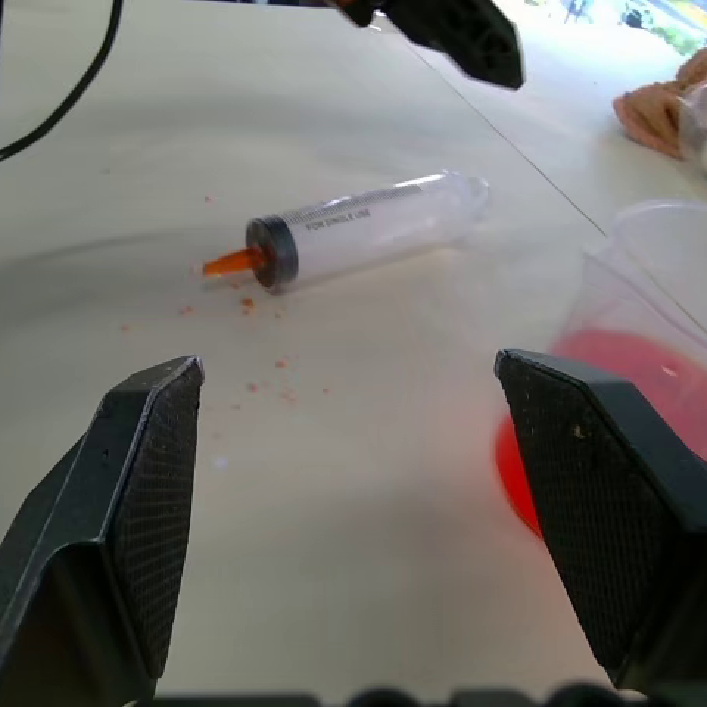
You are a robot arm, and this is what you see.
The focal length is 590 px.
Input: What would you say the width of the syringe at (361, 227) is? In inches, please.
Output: That'd be about 1.5 in.
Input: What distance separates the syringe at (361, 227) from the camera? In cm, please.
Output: I'd say 31.2 cm.
